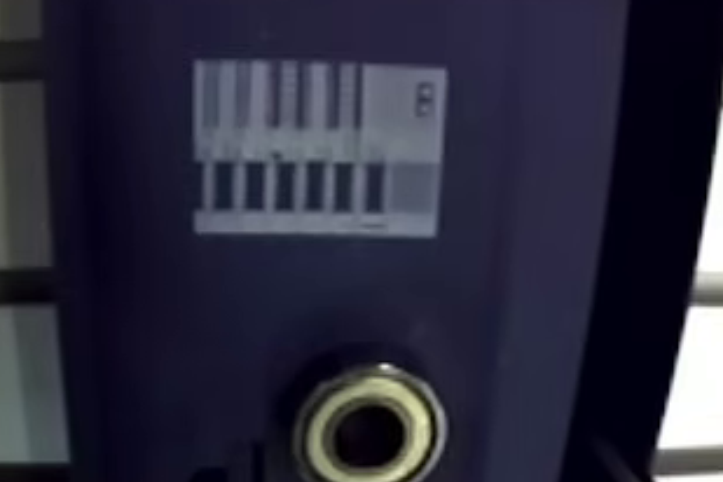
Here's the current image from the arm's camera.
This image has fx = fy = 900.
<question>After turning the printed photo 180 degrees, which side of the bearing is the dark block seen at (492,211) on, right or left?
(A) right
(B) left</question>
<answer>(B) left</answer>
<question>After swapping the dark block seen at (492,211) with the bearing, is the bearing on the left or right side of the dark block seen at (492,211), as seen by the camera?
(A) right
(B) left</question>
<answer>(A) right</answer>
